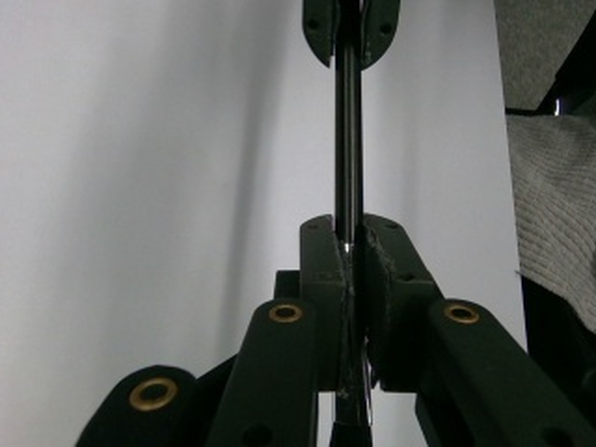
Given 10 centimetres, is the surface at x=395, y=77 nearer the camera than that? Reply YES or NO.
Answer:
NO
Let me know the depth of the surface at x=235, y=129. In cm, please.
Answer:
Maybe 21.9 centimetres.
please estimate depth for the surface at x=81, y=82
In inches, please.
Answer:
Maybe 8.9 inches.
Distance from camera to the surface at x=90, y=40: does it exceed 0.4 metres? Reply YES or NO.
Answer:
NO
